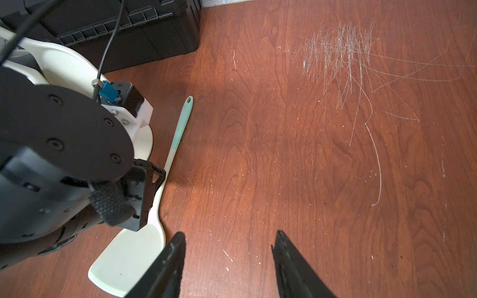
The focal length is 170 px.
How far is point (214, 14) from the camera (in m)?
0.431
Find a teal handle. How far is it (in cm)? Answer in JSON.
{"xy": [186, 111], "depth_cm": 33.3}
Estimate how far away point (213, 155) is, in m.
0.296
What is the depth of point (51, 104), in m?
0.099
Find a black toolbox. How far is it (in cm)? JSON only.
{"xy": [158, 33], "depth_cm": 35.3}
